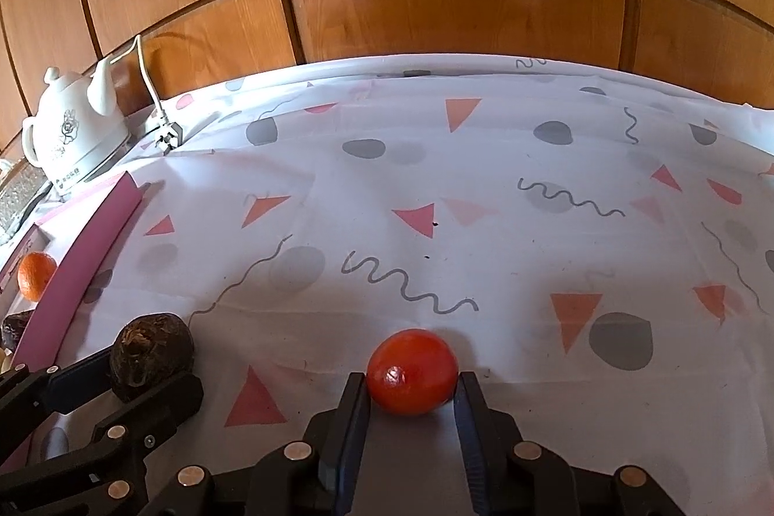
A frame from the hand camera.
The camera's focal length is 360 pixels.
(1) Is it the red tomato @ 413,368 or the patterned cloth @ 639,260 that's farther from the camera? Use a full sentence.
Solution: Between the patterned cloth @ 639,260 and the red tomato @ 413,368, the one that lies farther from the camera is the patterned cloth.
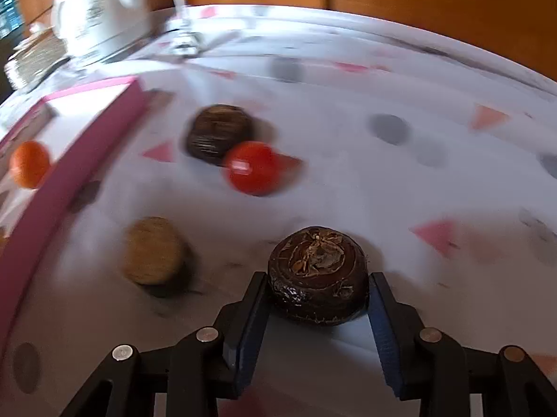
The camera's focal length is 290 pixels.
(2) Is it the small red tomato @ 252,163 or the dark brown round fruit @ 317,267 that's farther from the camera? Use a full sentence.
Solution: Between the dark brown round fruit @ 317,267 and the small red tomato @ 252,163, the one that lies farther from the camera is the small red tomato.
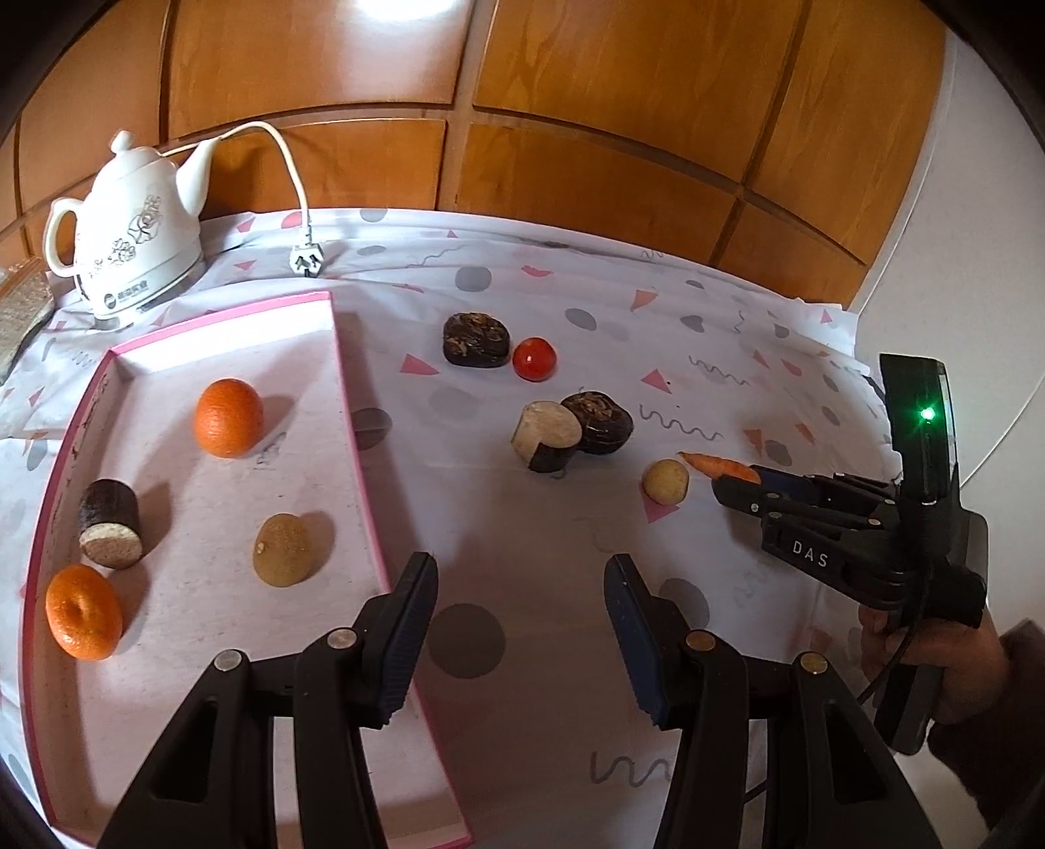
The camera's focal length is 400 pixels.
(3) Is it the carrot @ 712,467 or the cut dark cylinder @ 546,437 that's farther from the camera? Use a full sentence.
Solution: Between the cut dark cylinder @ 546,437 and the carrot @ 712,467, the one that lies farther from the camera is the carrot.
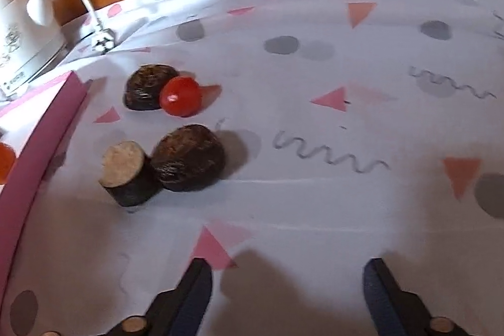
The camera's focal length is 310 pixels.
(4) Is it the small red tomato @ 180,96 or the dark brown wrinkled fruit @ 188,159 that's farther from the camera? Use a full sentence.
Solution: Between the dark brown wrinkled fruit @ 188,159 and the small red tomato @ 180,96, the one that lies farther from the camera is the small red tomato.
